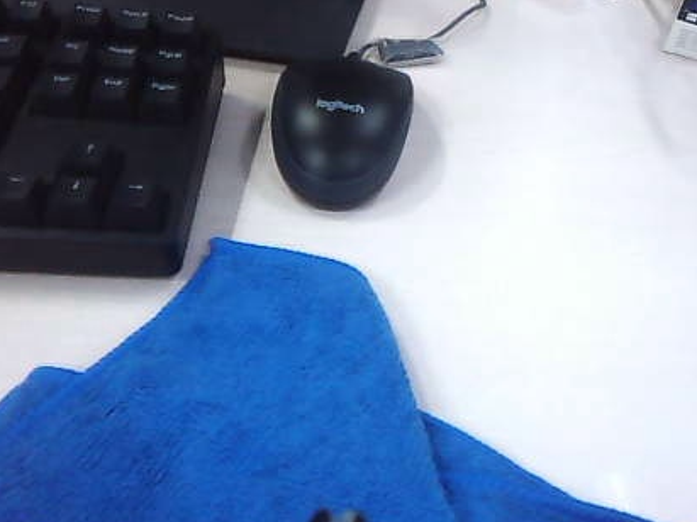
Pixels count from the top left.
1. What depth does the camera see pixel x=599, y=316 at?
Along the camera's viewing axis, pixel x=599, y=316 is 28.8 cm out.
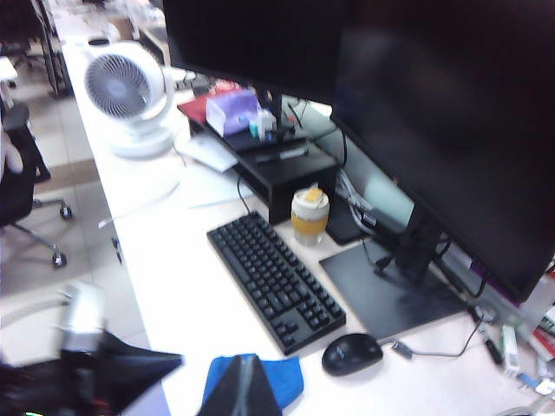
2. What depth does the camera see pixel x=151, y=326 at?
Along the camera's viewing axis, pixel x=151, y=326 is 74.4 cm out.
